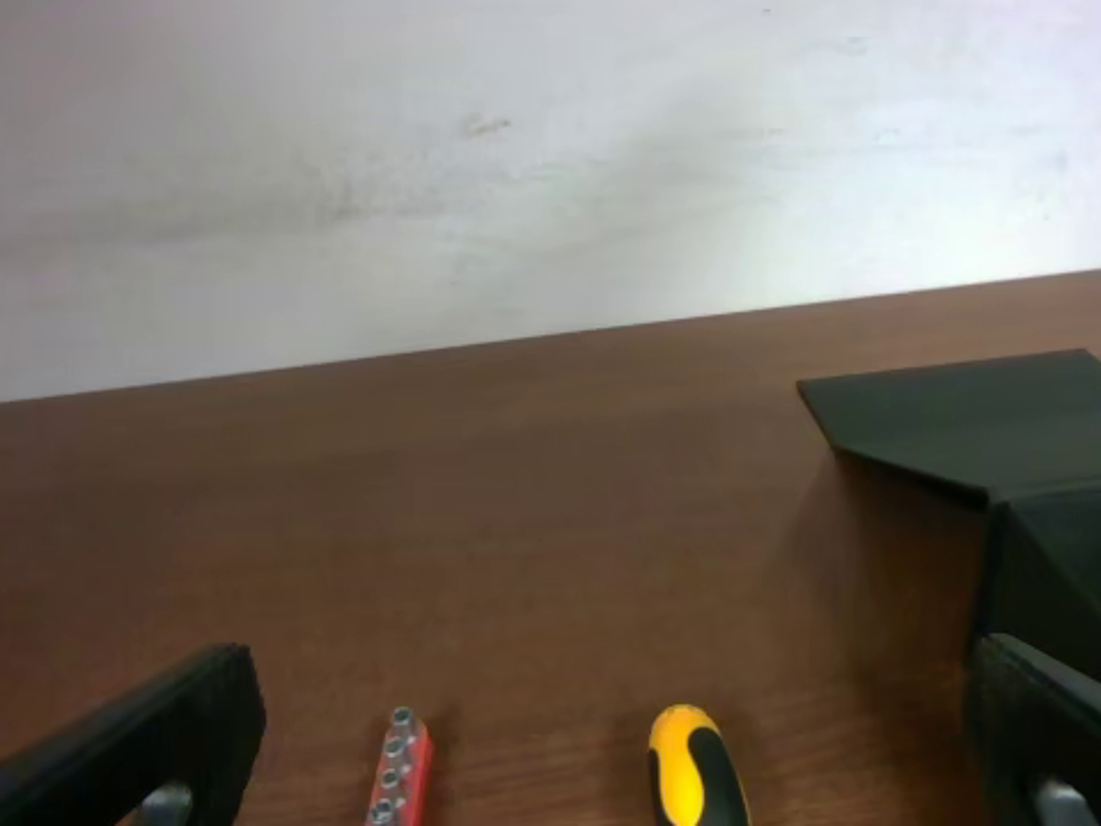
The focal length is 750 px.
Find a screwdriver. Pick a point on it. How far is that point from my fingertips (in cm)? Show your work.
Where the fingertips would meet: pixel (610, 678), depth ~ 9.5 cm
Screwdriver: pixel (693, 772), depth ~ 23.9 cm
Forward = object depth - fingertip depth = 23.9 - 9.5 = 14.4 cm
Right of the fingertips ~ 2.5 cm
Down from the fingertips ~ 8.1 cm
Distance = sqrt(forward**2 + right**2 + down**2) = sqrt(14.4**2 + 2.5**2 + 8.1**2) = 16.7 cm
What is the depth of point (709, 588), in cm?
35.5
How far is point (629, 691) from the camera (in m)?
0.307
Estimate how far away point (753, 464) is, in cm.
44.4
